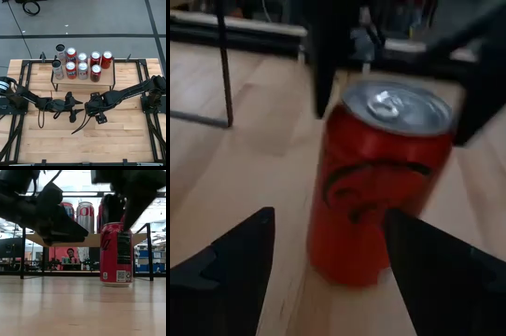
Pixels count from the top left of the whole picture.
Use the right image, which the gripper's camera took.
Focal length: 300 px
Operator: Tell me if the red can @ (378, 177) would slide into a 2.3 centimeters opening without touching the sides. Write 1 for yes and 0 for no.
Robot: 0
